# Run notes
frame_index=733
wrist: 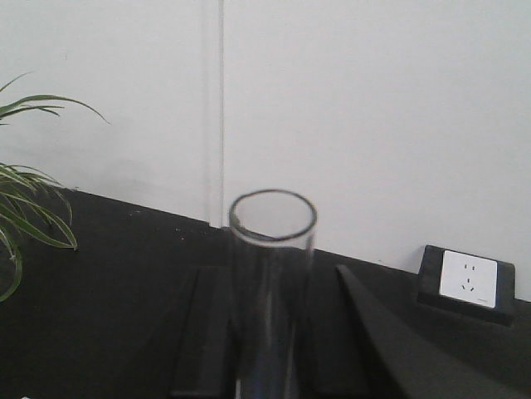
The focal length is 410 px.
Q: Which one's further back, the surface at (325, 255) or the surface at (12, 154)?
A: The surface at (12, 154)
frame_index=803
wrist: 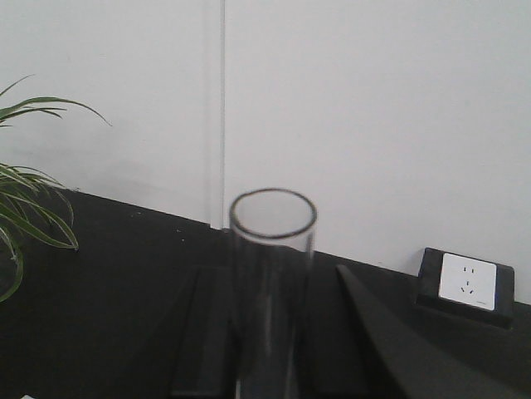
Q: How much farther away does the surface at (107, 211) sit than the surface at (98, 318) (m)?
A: About 0.328 m
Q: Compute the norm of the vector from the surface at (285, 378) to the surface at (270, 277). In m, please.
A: About 0.026 m
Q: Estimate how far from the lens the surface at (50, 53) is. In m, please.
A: About 0.962 m
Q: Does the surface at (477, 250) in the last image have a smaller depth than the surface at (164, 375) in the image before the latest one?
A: Nope
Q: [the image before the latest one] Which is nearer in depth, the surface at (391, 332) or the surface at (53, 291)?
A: The surface at (391, 332)
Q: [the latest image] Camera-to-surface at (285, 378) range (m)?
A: About 0.096 m
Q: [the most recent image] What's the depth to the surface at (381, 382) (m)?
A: About 0.071 m
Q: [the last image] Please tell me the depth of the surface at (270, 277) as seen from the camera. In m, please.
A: About 0.089 m
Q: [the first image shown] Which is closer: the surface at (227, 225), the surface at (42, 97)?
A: The surface at (42, 97)
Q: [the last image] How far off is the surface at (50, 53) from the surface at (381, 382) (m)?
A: About 1.089 m
